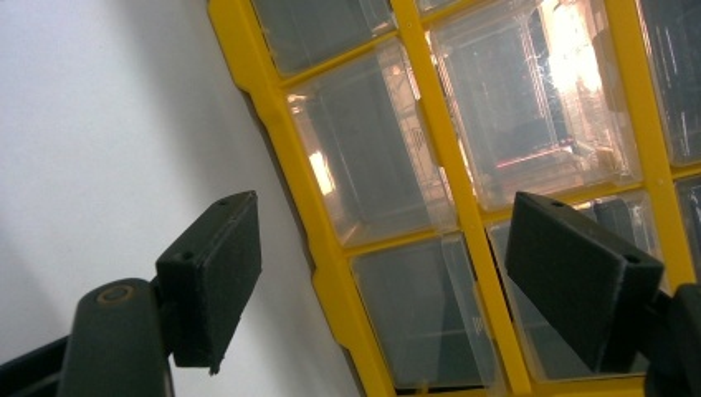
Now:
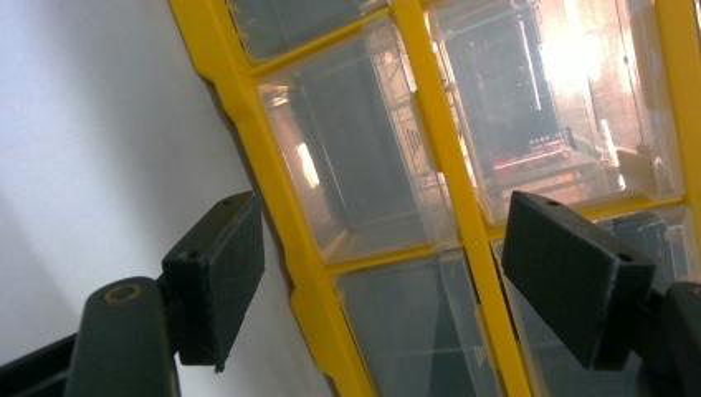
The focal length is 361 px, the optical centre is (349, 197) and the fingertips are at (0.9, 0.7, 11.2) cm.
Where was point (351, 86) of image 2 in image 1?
[363, 95]
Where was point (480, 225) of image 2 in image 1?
[475, 212]
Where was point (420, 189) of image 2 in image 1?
[426, 187]
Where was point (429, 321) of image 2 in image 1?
[433, 297]
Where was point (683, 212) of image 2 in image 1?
[642, 196]
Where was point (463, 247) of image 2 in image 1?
[461, 230]
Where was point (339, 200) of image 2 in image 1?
[353, 196]
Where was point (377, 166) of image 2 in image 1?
[388, 165]
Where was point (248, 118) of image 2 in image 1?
[278, 123]
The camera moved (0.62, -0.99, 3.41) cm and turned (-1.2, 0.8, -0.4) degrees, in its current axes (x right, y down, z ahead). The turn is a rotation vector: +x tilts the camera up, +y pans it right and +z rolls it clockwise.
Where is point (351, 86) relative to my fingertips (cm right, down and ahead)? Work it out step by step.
Match in image 1: (363, 95)
Lens distortion: small
Corrected for the turn = (363, 95) rotated by (1.2, -0.8, 0.4) degrees = (359, 87)
Disparity in x = 359 − 351 = 8 px, too small to triangulate
Depth ≈ 18.5 cm
Right of the camera = (x − centre x) × depth ÷ focal length = (351 − 349) × 18.5 ÷ 361 = 0.1 cm
Down from the camera = (y − centre y) × depth ÷ focal length = (86 − 197) × 18.5 ÷ 361 = -5.7 cm
From the fingertips = (right, down, depth) − fingertips = (0.1, -5.7, 18.5) − (0.9, 0.7, 11.2) = (-0.8, -6.4, 7.3) cm
Is that point where the fingertips would close? no
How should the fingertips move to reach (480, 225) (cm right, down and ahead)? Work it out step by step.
Match in image 1: (475, 212)
Lens distortion: small
Corrected for the turn = (475, 212) rotated by (1.2, -0.8, 0.4) degrees = (469, 205)
Disparity in y = 205 − 225 = -20 px
Pixels from centre = 205 − 197 = 8 px
Depth = (focal length × move down − pixels from centre × move ahead) ÷ disparity = (361 × (-0.99) − 8 × 3.41) ÷ (-20) = (-357.39 − 27.28) ÷ (-20) = -384.67 ÷ (-20) = 19.2 cm
Right of the camera = (x − centre x) × depth ÷ focal length = (480 − 349) × 19.2 ÷ 361 = 7.0 cm
Down from the camera = (y − centre y) × depth ÷ focal length = (225 − 197) × 19.2 ÷ 361 = 1.5 cm
From the fingertips = (right, down, depth) − fingertips = (7.0, 1.5, 19.2) − (0.9, 0.7, 11.2) = (6.1, 0.8, 8.0) cm
Is that point where the fingertips would close? no
